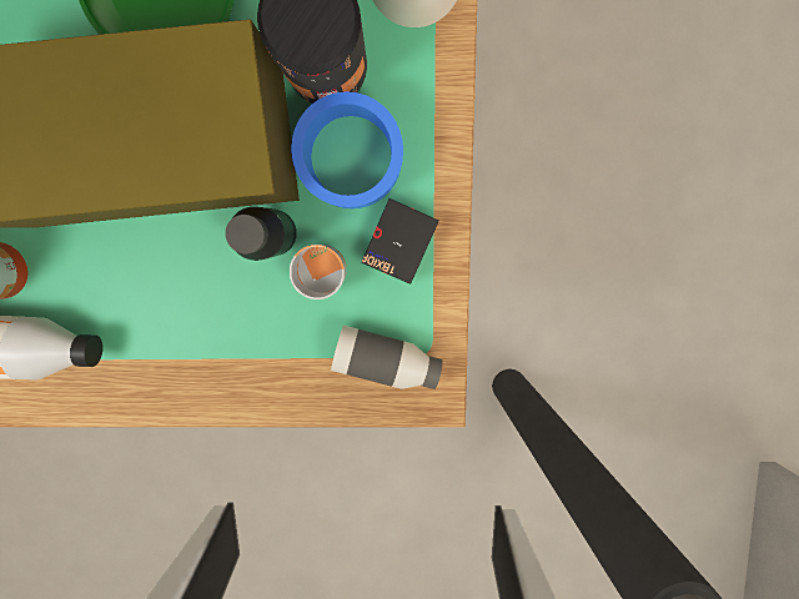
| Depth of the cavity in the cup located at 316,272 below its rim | 3.0cm |
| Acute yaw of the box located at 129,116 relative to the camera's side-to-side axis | 6 degrees |
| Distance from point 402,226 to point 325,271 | 8.8cm |
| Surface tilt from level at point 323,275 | 0 degrees |
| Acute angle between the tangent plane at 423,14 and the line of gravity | 0 degrees |
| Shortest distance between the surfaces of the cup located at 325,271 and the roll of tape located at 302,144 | 3.7cm |
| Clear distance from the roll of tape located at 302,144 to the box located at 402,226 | 0.5cm |
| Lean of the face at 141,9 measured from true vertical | 90 degrees |
